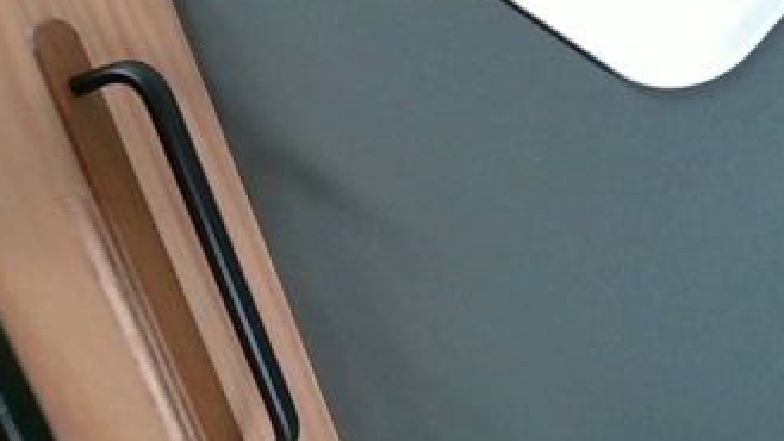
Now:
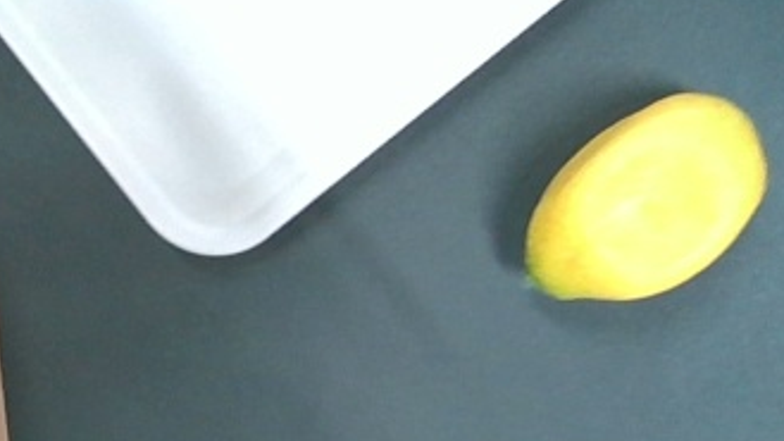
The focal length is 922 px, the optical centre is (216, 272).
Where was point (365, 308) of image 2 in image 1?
out of view
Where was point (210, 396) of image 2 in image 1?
[703, 223]
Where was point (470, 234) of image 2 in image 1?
out of view
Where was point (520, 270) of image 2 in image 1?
out of view
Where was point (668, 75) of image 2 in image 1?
out of view
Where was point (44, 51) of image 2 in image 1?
out of view
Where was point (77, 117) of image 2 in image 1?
out of view
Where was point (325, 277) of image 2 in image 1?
out of view
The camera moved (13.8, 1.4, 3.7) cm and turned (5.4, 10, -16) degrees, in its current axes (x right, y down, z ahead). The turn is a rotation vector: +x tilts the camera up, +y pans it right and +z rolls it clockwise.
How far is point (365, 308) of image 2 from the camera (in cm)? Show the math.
In image 1: out of view, so can't triangulate
Estimated depth ~ 37.3 cm
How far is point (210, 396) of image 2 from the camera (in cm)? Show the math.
In image 1: (703, 223)
Lens distortion: small
Corrected for the turn = (703, 223) rotated by (-5.4, -10, 16) degrees = (500, 415)
Disparity in x = 500 - 210 = 290 px
Pixels from centre = 500 - 216 = 284 px
Depth = (focal length * move right - pixels from centre * move ahead) / disparity = (922 * 13.8 - 284 * 3.7) / 290 = (12723.6 - 1050.8) / 290 = 11672.8 / 290 = 40.3 cm
